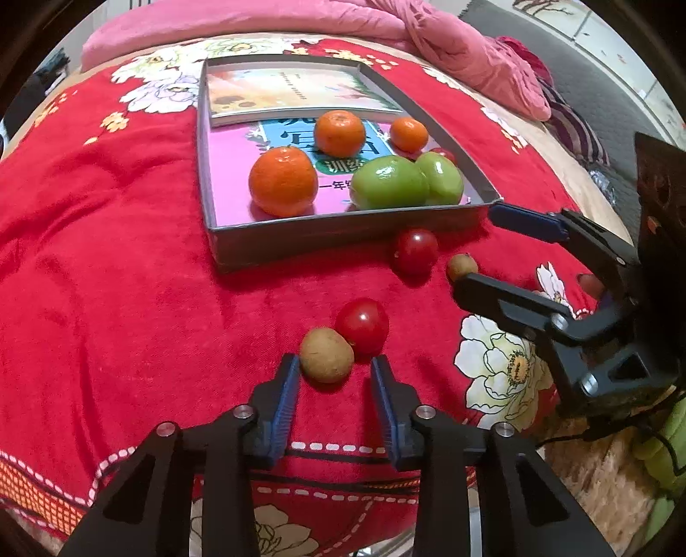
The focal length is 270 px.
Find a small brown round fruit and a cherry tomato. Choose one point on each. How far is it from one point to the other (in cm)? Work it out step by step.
Small brown round fruit: at (327, 358), depth ≈ 12.0 cm
Cherry tomato: at (363, 320), depth ≈ 13.2 cm
Offset across the image ≈ 2.4 cm
Depth offset = 13.2 − 12.0 = 1.2 cm
Straight-line distance = √(offset across the image² + depth offset²) = √(2.4² + 1.2²) = 2.7 cm
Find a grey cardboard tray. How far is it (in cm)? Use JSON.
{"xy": [236, 246], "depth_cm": 12.3}
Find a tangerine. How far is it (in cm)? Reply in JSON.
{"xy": [282, 181], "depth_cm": 12.9}
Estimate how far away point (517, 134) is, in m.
0.36
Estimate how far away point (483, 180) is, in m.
0.20
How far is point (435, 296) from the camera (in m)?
0.17
